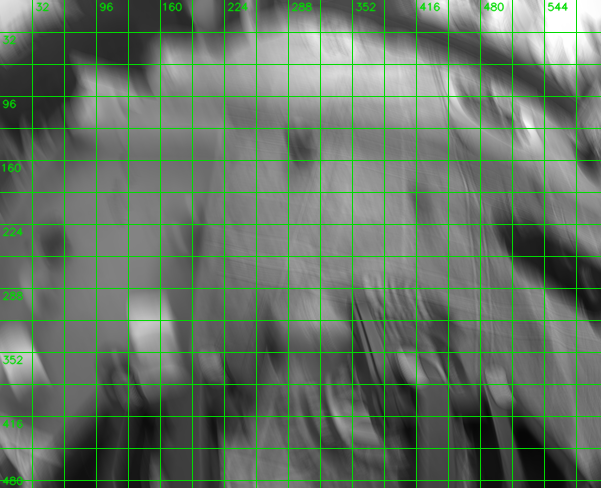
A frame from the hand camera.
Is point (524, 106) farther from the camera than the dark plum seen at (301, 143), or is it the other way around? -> point (524, 106)
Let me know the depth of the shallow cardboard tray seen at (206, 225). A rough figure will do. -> 206 mm
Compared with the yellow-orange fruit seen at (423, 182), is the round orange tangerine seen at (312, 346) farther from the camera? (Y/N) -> N
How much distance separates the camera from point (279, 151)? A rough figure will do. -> 291 mm
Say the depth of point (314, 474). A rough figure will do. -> 137 mm
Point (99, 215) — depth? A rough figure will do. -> 216 mm
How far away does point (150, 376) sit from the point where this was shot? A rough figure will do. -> 134 mm
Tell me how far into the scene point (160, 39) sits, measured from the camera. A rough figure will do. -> 852 mm
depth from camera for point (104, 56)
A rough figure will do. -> 719 mm
